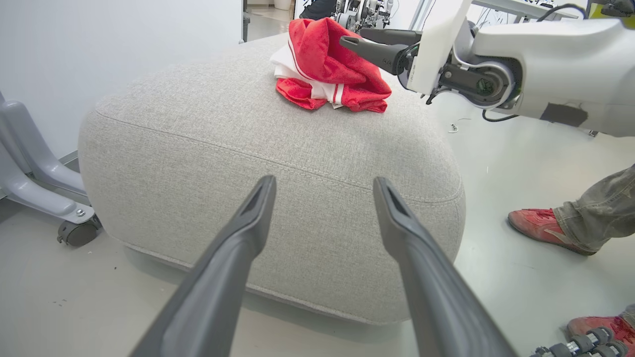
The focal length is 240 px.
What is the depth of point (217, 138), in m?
0.286
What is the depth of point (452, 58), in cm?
20.6
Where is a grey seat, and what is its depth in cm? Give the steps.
Pixel: (222, 139)
Endpoints: (95, 107), (463, 230)
Apparent size = √((463 − 95)² + (230 − 107)²) = 388 px
Actual size ≈ 49.5 cm
Distance from the camera = focal length × actual size ÷ apparent size = 240 × 49.5 ÷ 388 = 30.6 cm
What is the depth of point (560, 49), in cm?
16.7
